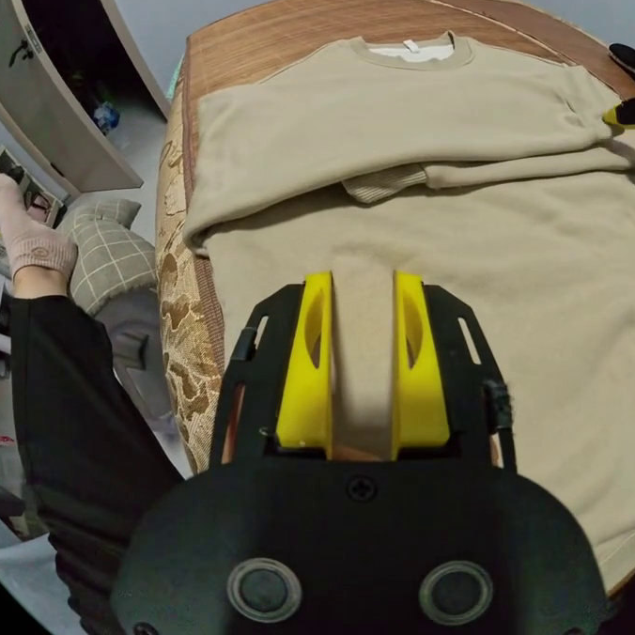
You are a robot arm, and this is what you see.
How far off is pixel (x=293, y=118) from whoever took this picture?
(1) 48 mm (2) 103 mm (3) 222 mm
3

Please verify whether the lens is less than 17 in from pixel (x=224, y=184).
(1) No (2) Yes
2

